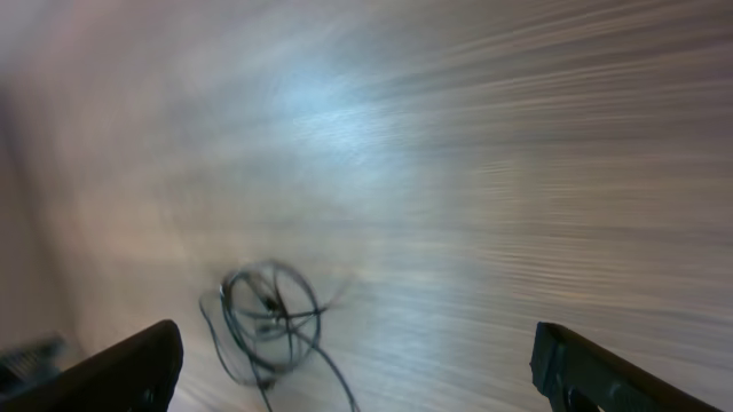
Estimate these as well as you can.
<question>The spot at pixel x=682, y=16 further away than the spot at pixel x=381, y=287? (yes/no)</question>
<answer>no</answer>
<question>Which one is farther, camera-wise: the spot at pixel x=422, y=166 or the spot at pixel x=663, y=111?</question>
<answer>The spot at pixel x=422, y=166 sits farther back.</answer>
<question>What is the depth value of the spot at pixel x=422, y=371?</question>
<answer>32 cm or so.</answer>
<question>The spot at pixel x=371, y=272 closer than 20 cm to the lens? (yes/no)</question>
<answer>no</answer>
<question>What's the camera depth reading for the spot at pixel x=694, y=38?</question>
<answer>It's roughly 18 cm from the lens.</answer>
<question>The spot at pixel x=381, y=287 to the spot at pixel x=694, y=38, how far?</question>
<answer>Just about 26 cm.</answer>
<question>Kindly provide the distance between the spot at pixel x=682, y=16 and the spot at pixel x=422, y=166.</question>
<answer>That's roughly 16 cm.</answer>
